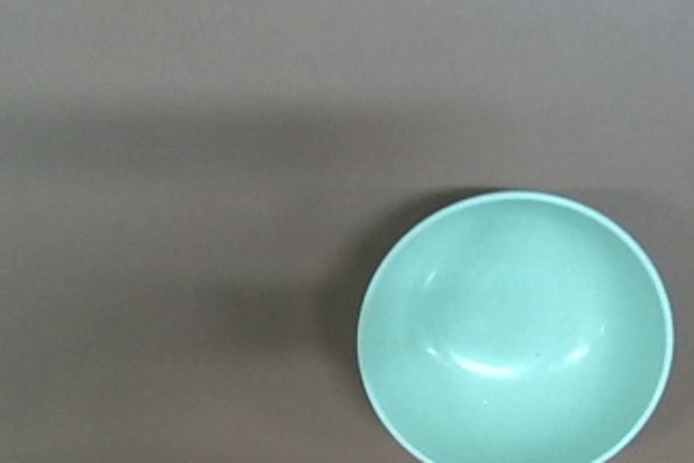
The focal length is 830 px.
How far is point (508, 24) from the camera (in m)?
0.373
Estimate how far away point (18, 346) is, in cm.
40.8
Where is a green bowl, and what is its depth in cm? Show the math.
Location: (515, 320)
Edge pixels: (408, 449), (624, 232)
Size in the image = sqrt((624 - 408)^2 + (449 - 232)^2) = 306 px
Real size: about 13.4 cm
Depth = focal length * real size / size in the image = 830 * 13.4 / 306 = 36.3 cm
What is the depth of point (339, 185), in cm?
39.0
